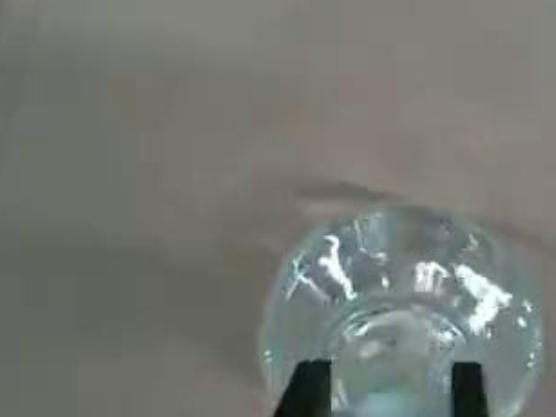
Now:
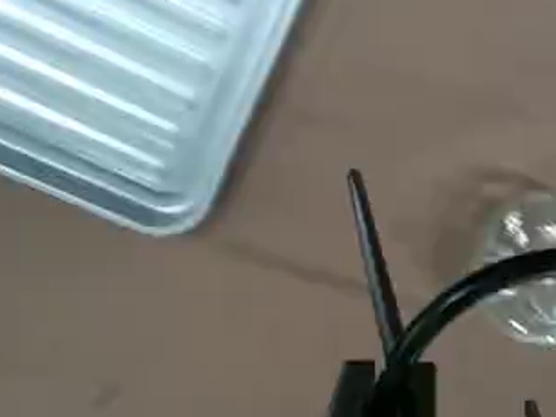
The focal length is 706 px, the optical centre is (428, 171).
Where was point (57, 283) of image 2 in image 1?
out of view
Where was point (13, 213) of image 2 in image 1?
out of view
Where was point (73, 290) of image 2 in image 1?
out of view
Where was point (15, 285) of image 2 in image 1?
out of view
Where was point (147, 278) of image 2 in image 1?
out of view
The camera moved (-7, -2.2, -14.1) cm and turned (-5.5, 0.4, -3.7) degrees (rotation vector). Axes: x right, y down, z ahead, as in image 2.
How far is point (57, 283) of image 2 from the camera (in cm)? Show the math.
Match in image 1: out of view, so can't triangulate
Depth by eye ≈ 37.3 cm
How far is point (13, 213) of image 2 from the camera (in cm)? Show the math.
Match in image 1: out of view, so can't triangulate
Depth by eye ≈ 36.3 cm
